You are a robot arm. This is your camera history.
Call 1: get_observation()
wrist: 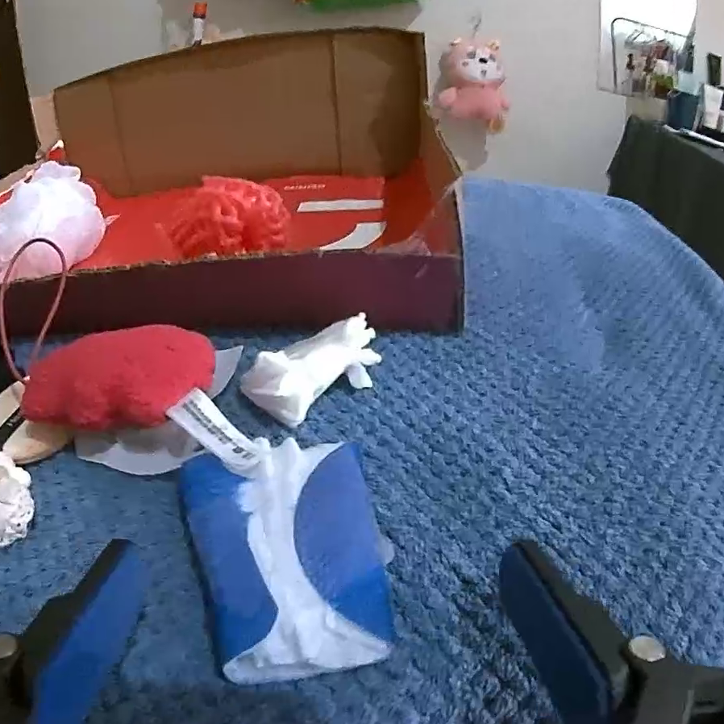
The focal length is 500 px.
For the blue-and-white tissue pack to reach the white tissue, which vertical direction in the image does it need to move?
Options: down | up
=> up
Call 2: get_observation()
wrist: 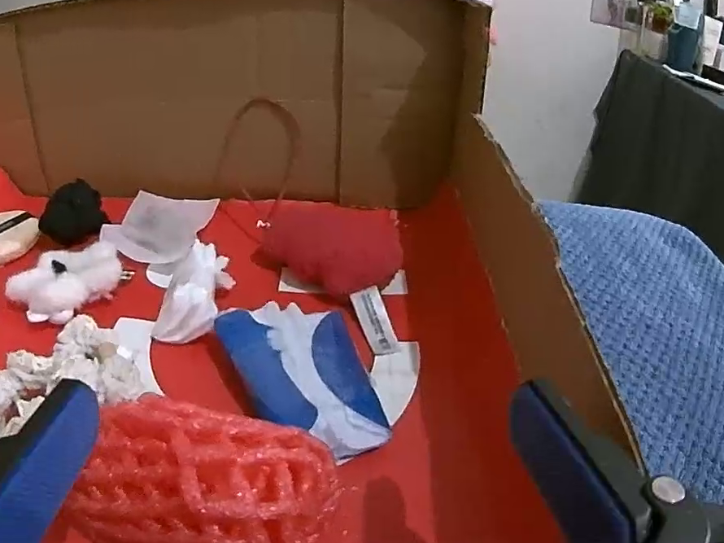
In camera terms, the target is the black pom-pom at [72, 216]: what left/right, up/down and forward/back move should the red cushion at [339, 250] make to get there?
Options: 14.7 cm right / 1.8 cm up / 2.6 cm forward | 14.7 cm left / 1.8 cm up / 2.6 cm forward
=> 14.7 cm left / 1.8 cm up / 2.6 cm forward
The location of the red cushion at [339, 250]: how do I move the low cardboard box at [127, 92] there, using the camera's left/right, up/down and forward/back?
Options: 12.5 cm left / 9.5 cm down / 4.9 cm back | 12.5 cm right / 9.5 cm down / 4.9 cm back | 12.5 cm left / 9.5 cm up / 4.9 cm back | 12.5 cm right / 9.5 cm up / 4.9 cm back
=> 12.5 cm right / 9.5 cm down / 4.9 cm back
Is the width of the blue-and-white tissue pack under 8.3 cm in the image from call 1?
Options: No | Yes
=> Yes
